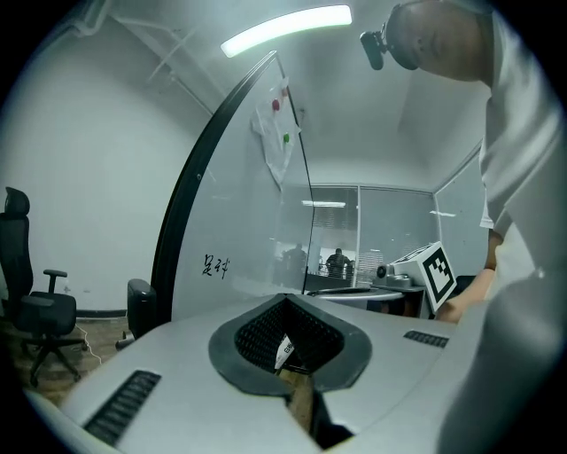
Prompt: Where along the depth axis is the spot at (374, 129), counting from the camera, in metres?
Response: 1.915 m

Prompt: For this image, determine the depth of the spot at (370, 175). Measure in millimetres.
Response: 1812 mm

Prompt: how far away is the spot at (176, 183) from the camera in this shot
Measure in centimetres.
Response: 10.8 cm

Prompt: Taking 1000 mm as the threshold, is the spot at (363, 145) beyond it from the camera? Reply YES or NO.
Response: YES

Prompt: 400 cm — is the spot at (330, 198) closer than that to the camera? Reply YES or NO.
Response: YES

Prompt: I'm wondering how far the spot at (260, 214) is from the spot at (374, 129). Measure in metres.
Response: 3.050 m

